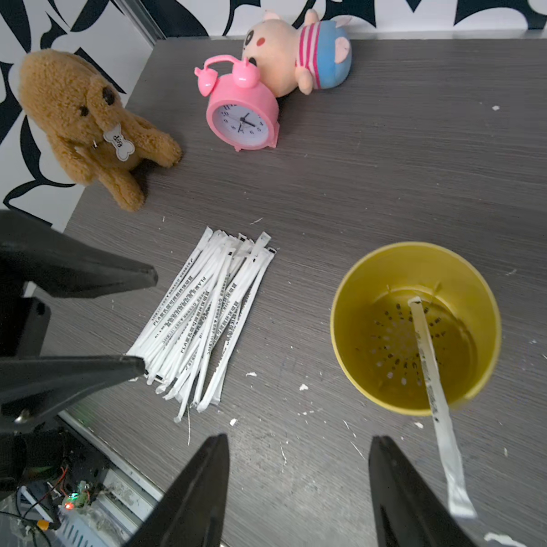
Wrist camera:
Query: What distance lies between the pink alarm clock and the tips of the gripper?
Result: 43.3 cm
